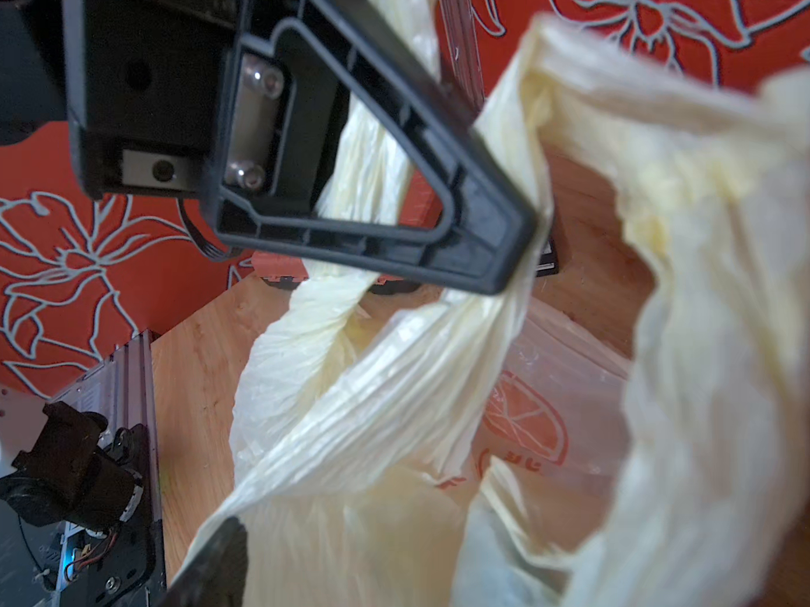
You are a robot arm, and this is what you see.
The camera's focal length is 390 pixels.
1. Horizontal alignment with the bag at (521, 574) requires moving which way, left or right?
Right, as far as I can tell.
